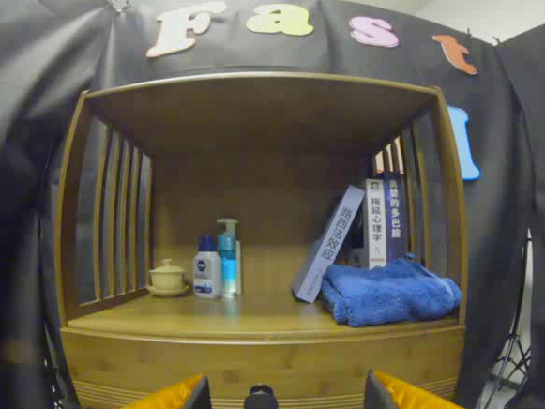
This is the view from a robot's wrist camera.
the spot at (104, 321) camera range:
35 cm
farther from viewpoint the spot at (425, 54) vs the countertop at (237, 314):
The spot at (425, 54)
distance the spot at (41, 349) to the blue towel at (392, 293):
86 cm
